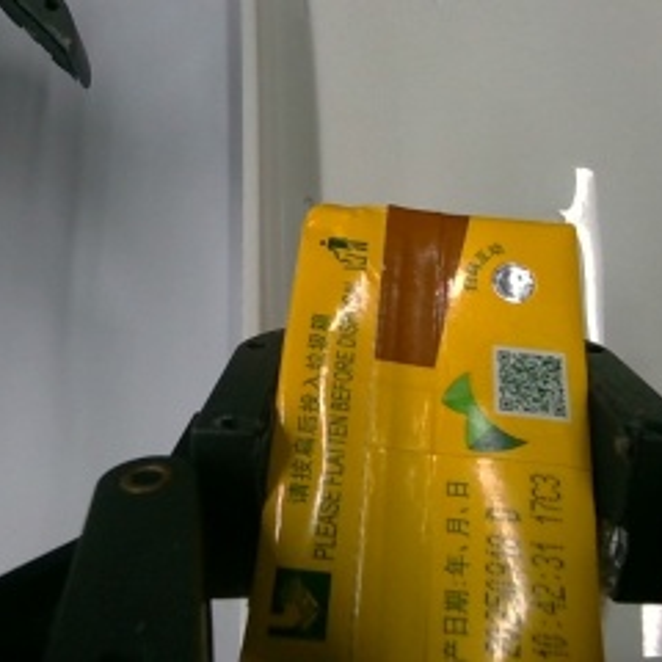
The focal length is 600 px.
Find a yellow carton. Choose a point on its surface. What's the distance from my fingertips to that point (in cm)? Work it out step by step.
Where the fingertips would meet: at (405, 365), depth ≈ 11.2 cm
Yellow carton: at (428, 558), depth ≈ 7.0 cm
Ahead = object depth − fingertip depth = 7.0 − 11.2 = -4.2 cm
Right of the fingertips ≈ -0.1 cm
Down from the fingertips ≈ 2.0 cm
Straight-line distance = √(ahead² + right² + down²) = √((-4.2)² + (-0.1)² + 2.0²) = 4.7 cm
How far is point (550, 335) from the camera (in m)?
0.080
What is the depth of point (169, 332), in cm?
22.1
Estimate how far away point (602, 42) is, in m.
0.235
